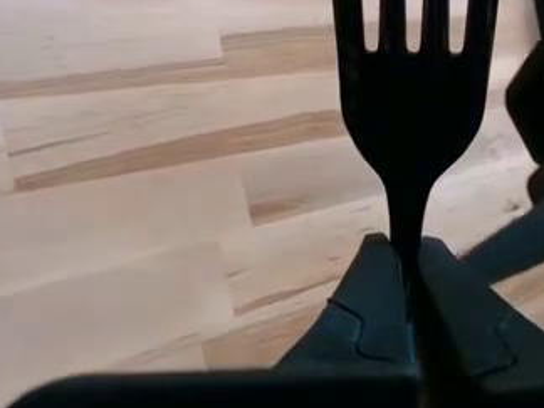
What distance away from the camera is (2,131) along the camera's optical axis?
271mm

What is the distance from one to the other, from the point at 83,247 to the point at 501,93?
347 millimetres

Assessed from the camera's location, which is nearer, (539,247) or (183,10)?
(539,247)

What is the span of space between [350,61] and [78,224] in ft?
0.730

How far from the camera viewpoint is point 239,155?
0.325 meters

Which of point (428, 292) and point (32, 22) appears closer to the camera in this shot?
point (428, 292)

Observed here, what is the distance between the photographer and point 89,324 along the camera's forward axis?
28.4cm

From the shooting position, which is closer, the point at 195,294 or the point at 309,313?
the point at 195,294

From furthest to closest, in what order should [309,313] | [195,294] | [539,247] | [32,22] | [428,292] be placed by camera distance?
[309,313] > [195,294] > [32,22] > [539,247] > [428,292]

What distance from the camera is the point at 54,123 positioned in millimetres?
281

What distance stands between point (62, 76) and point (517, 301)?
1.215 feet

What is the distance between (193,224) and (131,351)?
2.79 inches

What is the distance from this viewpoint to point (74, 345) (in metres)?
0.281

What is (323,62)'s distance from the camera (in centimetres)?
35.6

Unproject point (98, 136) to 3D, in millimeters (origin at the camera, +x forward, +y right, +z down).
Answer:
(290, -85, -34)

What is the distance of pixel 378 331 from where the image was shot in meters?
0.068

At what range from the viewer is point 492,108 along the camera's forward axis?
0.433 m

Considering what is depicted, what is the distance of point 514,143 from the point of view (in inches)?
17.53

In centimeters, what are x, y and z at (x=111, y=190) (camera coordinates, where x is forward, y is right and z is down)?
(29.2, -7.9, -0.7)

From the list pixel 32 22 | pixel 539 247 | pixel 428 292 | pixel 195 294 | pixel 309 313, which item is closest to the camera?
pixel 428 292

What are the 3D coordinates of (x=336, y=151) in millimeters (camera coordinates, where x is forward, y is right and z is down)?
(356, 43, -34)

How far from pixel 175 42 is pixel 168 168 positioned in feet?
0.232

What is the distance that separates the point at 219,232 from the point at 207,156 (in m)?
0.043
